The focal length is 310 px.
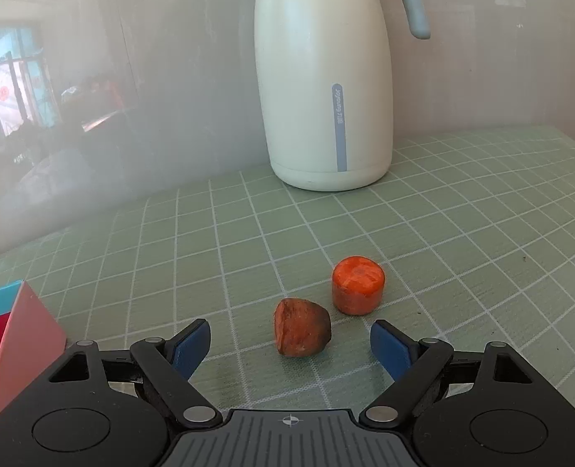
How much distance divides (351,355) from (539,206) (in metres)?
0.25

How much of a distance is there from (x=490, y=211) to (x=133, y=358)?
285mm

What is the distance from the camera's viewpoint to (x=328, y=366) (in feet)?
0.49

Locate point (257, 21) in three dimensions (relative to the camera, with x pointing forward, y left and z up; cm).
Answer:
(22.8, 2.6, 18.8)

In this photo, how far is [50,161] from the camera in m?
0.31

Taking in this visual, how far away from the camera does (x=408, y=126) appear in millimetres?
407

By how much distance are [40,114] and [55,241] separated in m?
0.16

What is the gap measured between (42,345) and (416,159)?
39.2 cm

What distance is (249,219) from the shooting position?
273mm

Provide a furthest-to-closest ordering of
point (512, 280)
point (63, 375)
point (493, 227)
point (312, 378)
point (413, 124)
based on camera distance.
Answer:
point (413, 124)
point (493, 227)
point (512, 280)
point (312, 378)
point (63, 375)

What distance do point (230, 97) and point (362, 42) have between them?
0.18 metres

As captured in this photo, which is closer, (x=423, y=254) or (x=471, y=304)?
(x=471, y=304)

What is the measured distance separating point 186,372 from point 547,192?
0.37 meters

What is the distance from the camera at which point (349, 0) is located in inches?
7.80

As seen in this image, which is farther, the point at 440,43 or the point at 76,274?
the point at 440,43

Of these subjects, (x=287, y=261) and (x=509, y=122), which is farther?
(x=509, y=122)

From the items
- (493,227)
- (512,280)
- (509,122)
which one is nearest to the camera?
(512,280)

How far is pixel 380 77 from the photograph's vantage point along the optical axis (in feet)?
0.80

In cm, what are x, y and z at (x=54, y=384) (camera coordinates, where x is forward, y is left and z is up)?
(5.8, 6.3, -3.9)

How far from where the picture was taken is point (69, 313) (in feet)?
0.66

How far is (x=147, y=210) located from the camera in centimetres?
31.2

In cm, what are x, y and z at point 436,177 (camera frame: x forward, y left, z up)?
(29.4, -15.4, 6.0)

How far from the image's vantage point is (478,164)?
1.019ft
